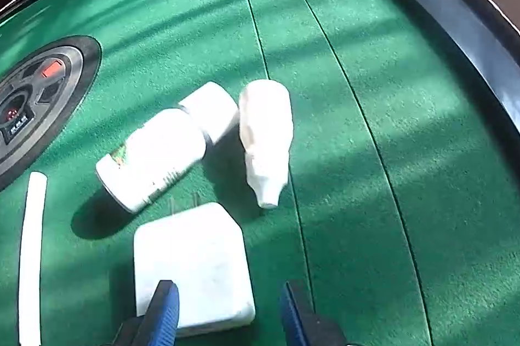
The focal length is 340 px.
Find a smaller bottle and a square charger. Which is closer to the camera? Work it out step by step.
Smaller bottle: at (266, 145), depth ≈ 15.8 cm
Square charger: at (192, 265), depth ≈ 13.5 cm
Comparison: 13.5 < 15.8
Closer to the camera: square charger
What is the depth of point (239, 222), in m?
0.17
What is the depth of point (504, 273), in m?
0.12
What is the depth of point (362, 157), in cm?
16.6
